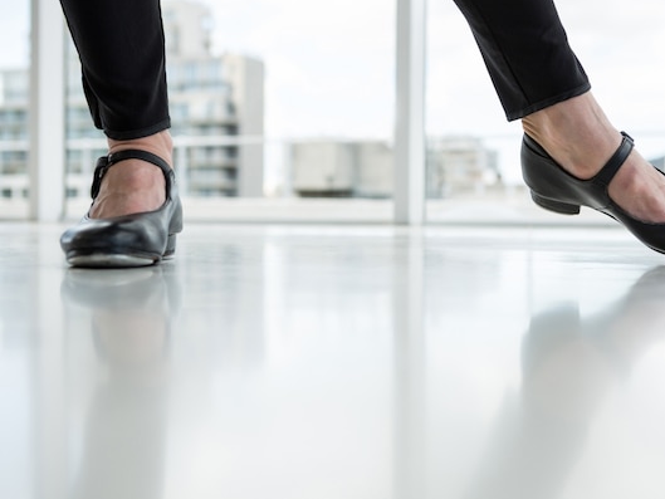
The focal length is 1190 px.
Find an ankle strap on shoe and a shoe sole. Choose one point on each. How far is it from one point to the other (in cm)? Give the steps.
Ankle strap on shoe: pixel (126, 156), depth ≈ 117.1 cm
Shoe sole: pixel (109, 260), depth ≈ 110.4 cm
Difference in the image plane ≈ 10.2 cm
Depth difference = 117.1 − 110.4 = 6.7 cm
Straight-line distance = √(difference in the image plane² + depth difference²) = √(10.2² + 6.7²) = 12.2 cm
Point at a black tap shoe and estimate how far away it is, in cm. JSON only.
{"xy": [663, 238], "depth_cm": 117.7}
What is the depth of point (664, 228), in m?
1.17
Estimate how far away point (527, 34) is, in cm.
108.1
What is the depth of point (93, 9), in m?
1.13
